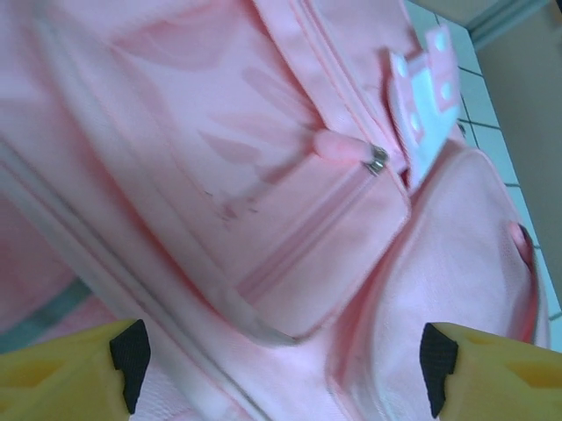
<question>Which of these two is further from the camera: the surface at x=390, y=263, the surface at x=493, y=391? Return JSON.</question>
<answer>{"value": "surface at x=390, y=263"}</answer>
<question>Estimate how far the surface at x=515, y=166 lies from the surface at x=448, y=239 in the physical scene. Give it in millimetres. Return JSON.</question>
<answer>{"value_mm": 535}</answer>
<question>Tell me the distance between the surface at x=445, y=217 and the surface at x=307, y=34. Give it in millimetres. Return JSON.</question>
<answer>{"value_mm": 132}</answer>
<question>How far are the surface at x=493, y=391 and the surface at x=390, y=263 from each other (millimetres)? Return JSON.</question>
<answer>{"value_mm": 110}</answer>
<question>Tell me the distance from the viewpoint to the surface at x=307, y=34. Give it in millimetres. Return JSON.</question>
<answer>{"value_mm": 165}</answer>
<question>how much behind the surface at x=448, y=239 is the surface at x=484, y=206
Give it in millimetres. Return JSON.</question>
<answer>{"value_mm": 38}</answer>
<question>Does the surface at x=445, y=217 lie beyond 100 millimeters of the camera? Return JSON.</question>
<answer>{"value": true}</answer>
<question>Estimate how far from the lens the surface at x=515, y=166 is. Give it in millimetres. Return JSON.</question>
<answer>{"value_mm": 620}</answer>
